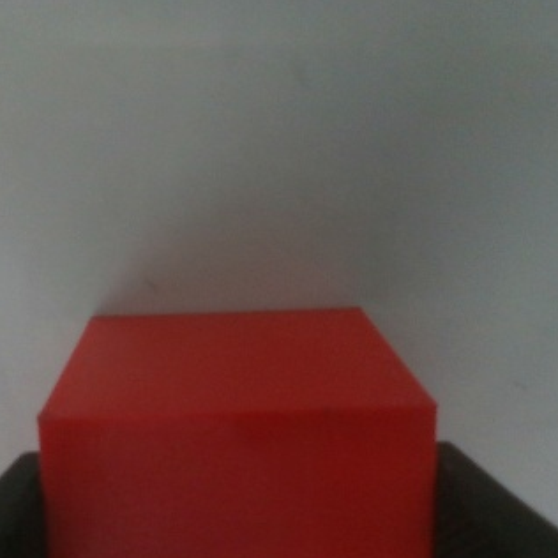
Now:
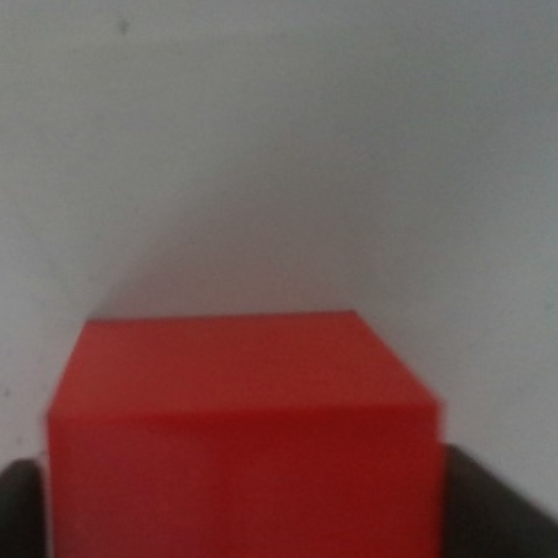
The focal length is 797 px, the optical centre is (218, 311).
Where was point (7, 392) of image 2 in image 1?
out of view
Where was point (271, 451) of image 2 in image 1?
moved
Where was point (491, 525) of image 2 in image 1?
on the gripper
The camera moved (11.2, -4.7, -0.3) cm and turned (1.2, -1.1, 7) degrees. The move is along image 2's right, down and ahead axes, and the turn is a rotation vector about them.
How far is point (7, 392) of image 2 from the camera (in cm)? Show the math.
Match in image 1: out of view, so can't triangulate
Estimated depth ~ 14.8 cm
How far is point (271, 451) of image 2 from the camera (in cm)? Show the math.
Match in image 1: it moved, so can't triangulate
Estimated depth ~ 10.1 cm
